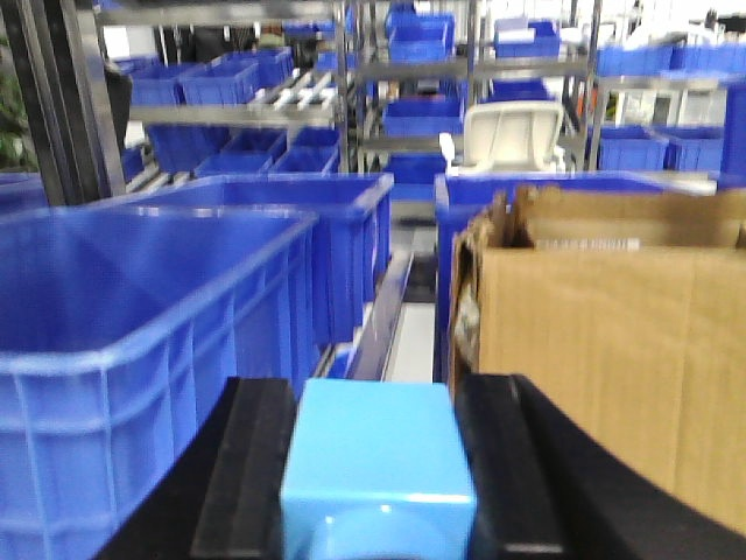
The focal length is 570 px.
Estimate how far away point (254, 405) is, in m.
0.099
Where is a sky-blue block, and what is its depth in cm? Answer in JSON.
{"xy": [377, 484], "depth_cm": 8.5}
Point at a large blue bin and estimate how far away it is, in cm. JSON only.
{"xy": [131, 320], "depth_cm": 68.7}
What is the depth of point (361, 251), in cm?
70.7
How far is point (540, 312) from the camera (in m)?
0.319
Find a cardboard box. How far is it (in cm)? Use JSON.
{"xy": [620, 306], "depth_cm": 30.9}
